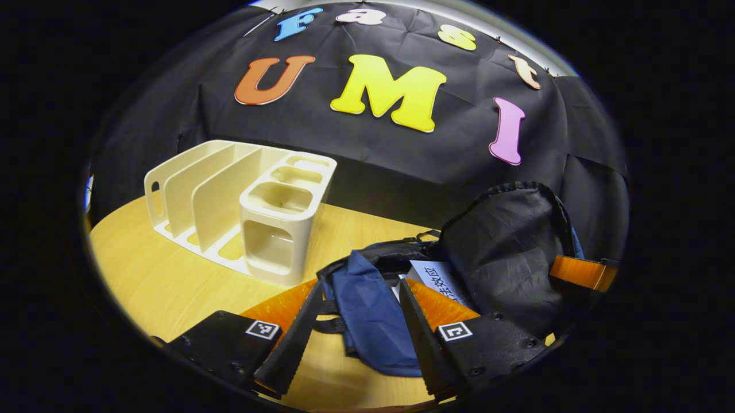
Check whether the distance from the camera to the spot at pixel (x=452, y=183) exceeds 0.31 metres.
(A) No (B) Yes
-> B
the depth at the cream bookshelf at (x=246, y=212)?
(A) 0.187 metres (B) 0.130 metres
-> A
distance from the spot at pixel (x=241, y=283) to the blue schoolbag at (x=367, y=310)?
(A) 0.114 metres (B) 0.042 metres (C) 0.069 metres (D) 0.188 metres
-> D
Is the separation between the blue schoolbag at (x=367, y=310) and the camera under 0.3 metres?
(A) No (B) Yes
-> B
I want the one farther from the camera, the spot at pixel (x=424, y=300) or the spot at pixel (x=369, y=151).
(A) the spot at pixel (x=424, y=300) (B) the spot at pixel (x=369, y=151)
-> B
